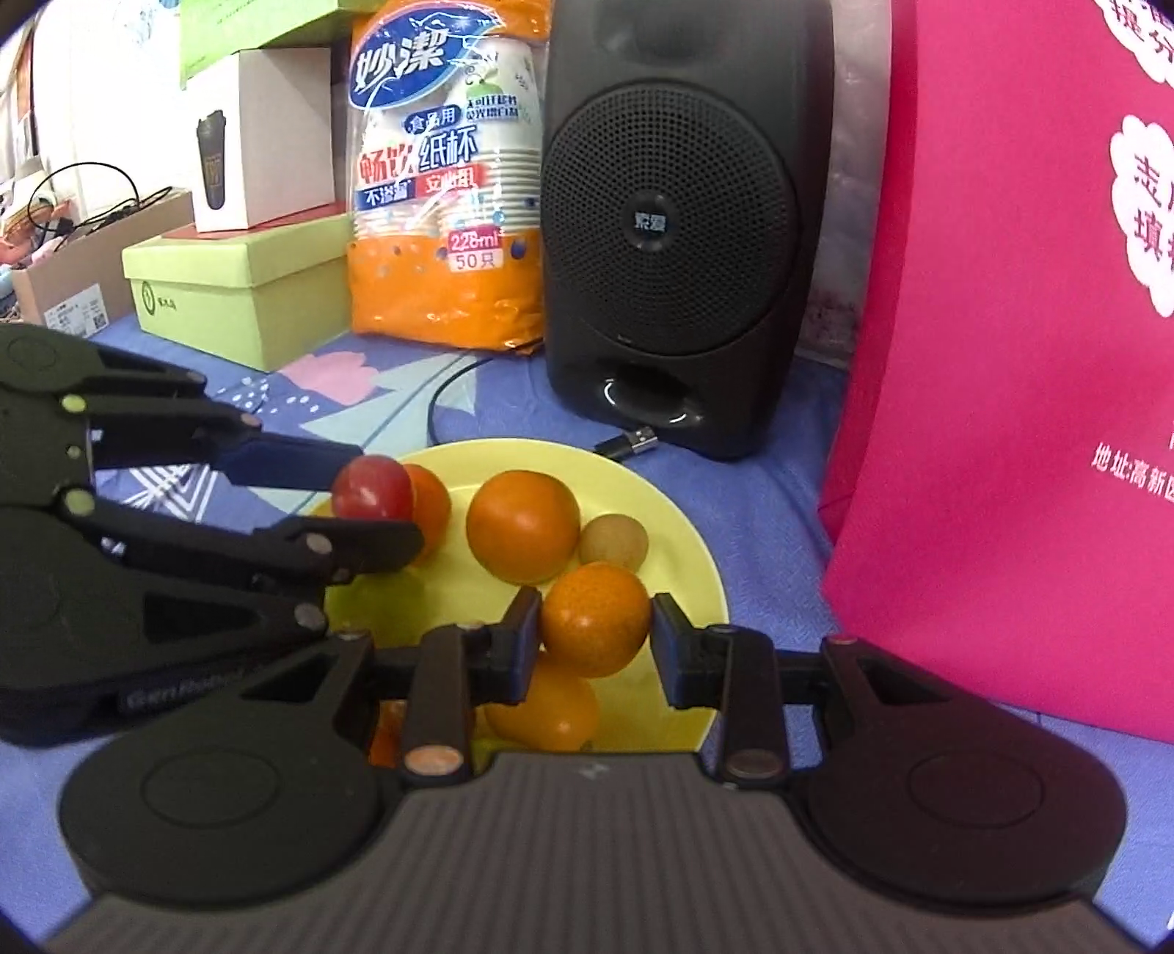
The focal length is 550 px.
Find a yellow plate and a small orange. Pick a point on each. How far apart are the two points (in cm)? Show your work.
Yellow plate: pixel (442, 591), depth ≈ 20.4 cm
Small orange: pixel (434, 505), depth ≈ 20.5 cm
Gap across the image ≈ 3.4 cm
Depth gap = 20.5 - 20.4 = 0.1 cm
Distance = √(gap across the image² + depth gap²) = √(3.4² + 0.1²) = 3.4 cm
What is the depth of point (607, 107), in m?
0.19
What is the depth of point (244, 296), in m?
0.29
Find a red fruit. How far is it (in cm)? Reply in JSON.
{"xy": [373, 488], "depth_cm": 16.9}
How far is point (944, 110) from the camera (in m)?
0.10
